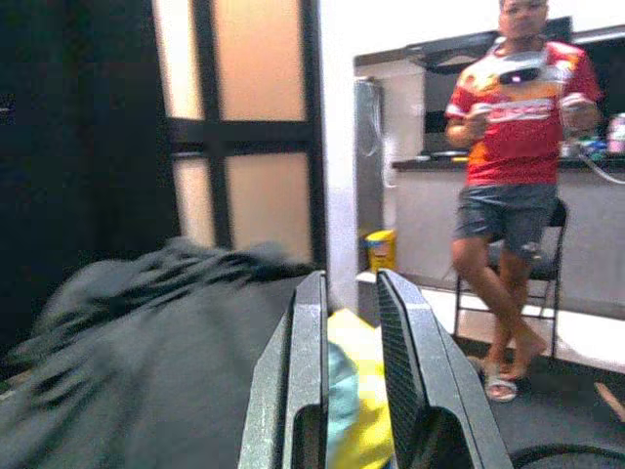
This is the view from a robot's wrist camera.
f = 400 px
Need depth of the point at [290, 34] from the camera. approx. 1048mm
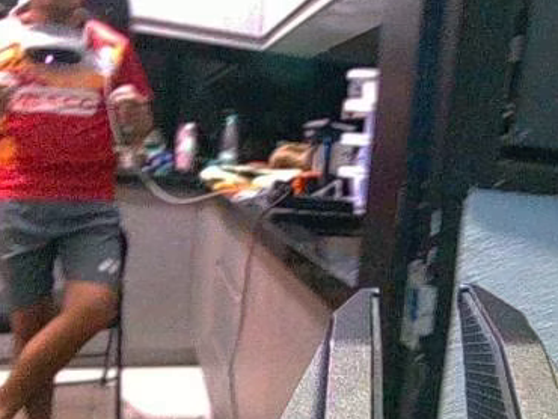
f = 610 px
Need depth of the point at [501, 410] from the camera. approx. 79mm
